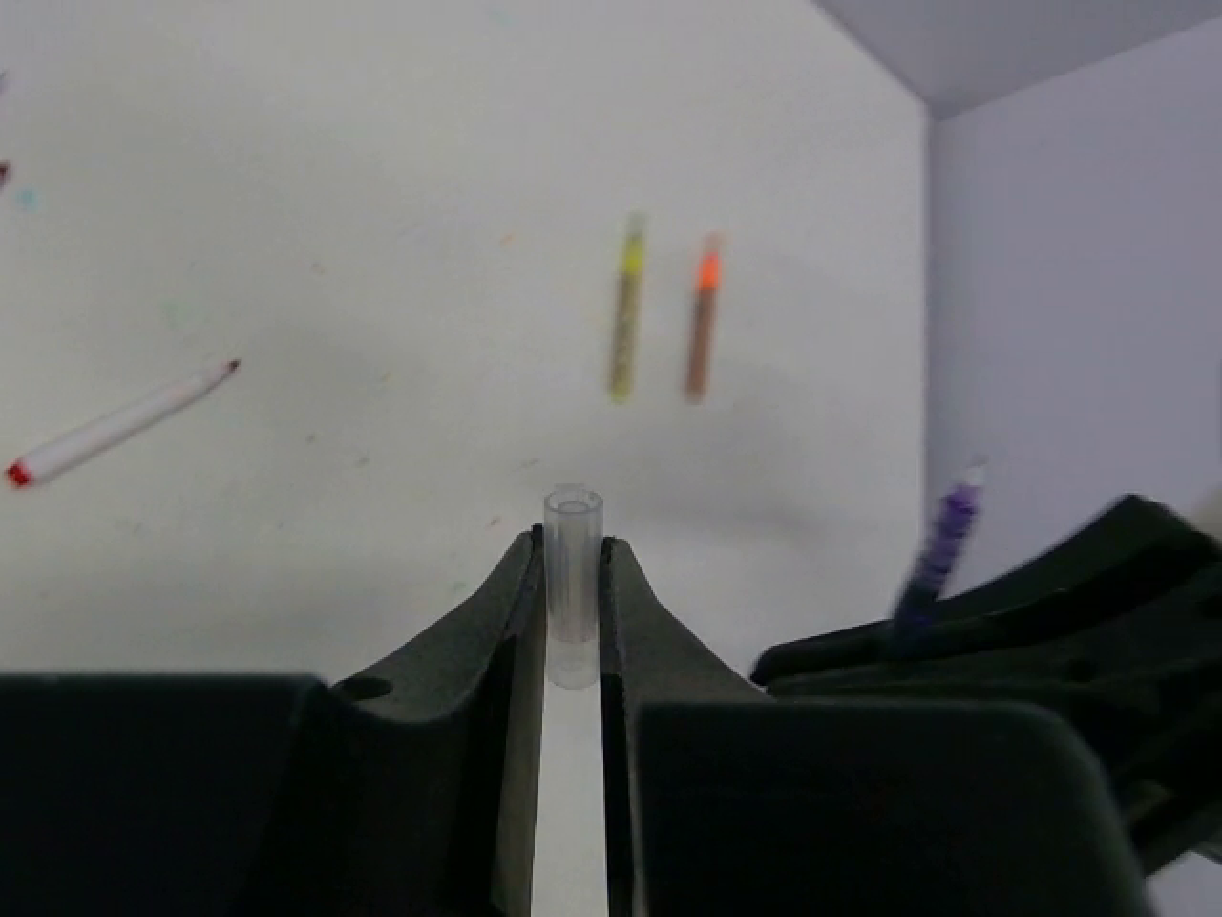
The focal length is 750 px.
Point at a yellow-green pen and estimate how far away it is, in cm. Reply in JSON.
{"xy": [634, 247], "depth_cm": 46.3}
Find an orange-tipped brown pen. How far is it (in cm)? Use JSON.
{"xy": [711, 266], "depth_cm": 51.4}
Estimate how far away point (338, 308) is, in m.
0.337
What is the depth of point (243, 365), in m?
0.309
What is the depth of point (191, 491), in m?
0.294
